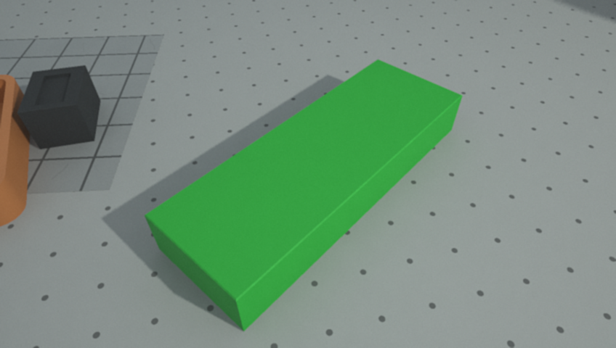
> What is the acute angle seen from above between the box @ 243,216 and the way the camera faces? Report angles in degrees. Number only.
42
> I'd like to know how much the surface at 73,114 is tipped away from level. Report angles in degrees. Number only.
90
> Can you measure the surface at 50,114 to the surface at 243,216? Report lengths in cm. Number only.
20.8
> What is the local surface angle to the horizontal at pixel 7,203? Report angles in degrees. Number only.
90
